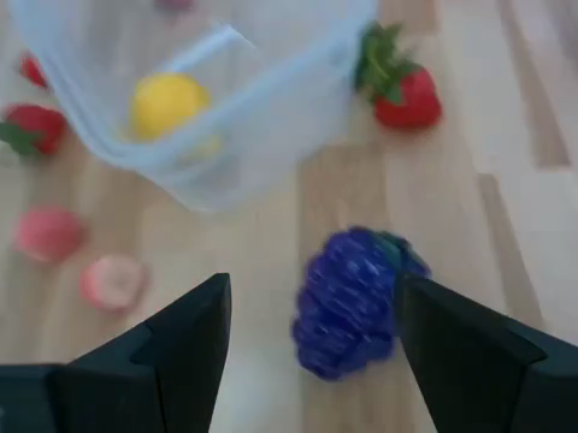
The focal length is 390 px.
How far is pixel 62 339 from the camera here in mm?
195

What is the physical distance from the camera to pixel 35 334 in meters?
0.198

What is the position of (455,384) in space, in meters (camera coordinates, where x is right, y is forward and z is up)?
(0.032, 0.076, -0.033)

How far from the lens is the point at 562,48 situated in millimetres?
222

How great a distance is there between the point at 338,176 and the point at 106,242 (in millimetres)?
134

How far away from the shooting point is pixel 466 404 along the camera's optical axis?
7.3cm

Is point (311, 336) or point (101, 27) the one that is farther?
point (101, 27)

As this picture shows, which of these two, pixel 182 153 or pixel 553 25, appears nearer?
pixel 182 153

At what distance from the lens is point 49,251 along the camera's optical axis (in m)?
0.204

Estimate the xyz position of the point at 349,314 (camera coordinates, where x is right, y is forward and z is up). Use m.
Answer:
(0.022, 0.142, -0.036)

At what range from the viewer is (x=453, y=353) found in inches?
3.01

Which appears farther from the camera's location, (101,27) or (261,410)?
(101,27)

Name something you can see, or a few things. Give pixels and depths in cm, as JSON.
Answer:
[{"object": "purple grapes", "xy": [348, 301], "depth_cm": 14.2}]

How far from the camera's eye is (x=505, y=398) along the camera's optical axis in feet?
0.204

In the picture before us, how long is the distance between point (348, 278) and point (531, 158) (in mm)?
125

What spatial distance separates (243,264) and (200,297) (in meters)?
0.111

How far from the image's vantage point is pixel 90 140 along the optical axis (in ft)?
0.431
